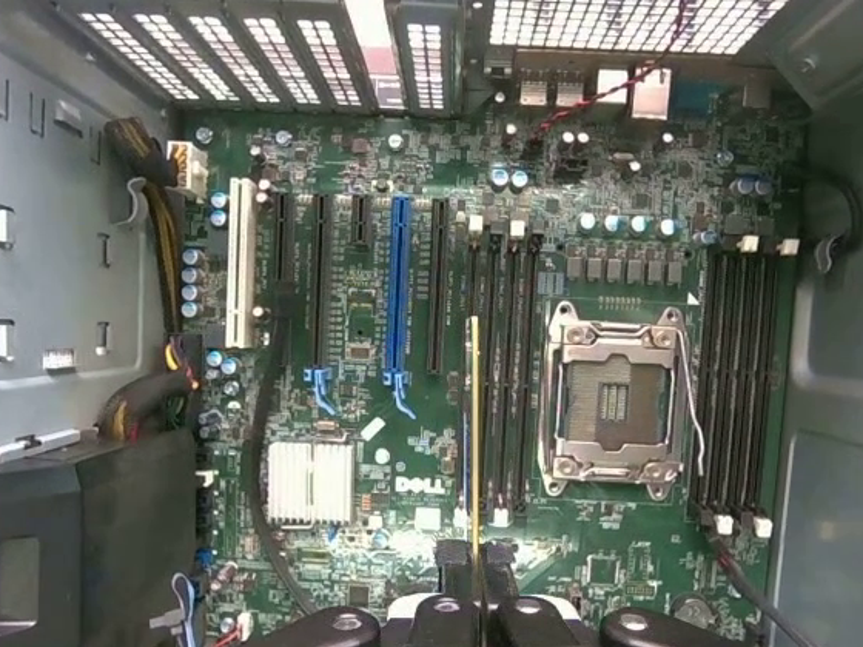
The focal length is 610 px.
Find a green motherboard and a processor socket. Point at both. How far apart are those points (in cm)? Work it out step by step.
Green motherboard: at (611, 238), depth ≈ 31.5 cm
Processor socket: at (615, 399), depth ≈ 31.9 cm
Offset across the image ≈ 8.4 cm
Depth offset = 31.9 - 31.5 = 0.4 cm
Total distance = √(offset across the image² + depth offset²) = √(8.4² + 0.4²) = 8.4 cm
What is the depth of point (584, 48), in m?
0.275
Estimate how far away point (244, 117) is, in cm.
31.5
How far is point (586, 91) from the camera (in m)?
0.299
